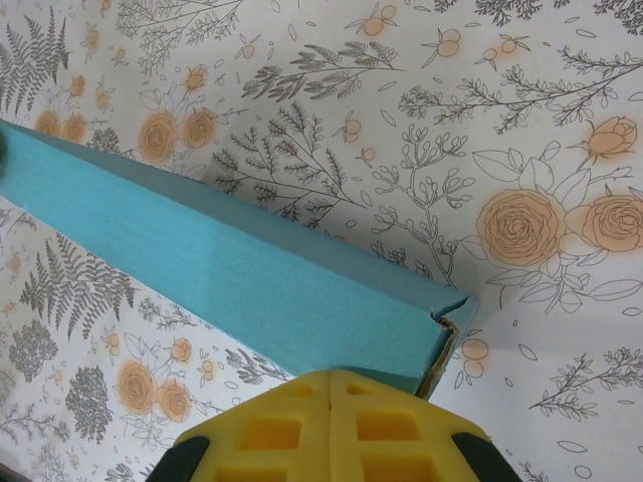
Of point (455, 434) and point (332, 72), the lower depth value goes to point (455, 434).
The camera sees point (624, 30) at a depth of eighteen centimetres.
The depth of point (214, 186) is twenty-eight centimetres.
The camera is separated from point (482, 176) by twenty centimetres.
A string stretched from point (624, 30) to point (332, 72) would measure fifteen centimetres.
In the depth comparison of point (313, 416) and point (360, 194), the closer one is point (313, 416).
